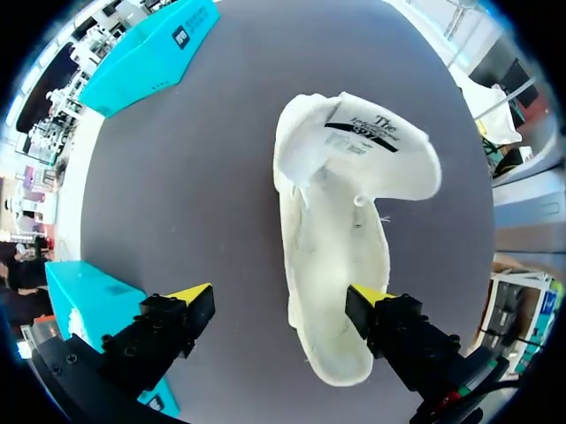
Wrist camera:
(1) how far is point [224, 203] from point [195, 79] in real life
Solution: approx. 27.4 cm
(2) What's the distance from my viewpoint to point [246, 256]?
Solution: approx. 22.5 cm
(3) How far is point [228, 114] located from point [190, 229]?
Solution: approx. 18.0 cm
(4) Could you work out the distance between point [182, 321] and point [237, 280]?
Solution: approx. 16.3 cm
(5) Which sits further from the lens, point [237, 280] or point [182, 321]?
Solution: point [237, 280]
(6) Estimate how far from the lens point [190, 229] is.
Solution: approx. 23.7 cm
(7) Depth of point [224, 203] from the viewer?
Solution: approx. 23.5 cm
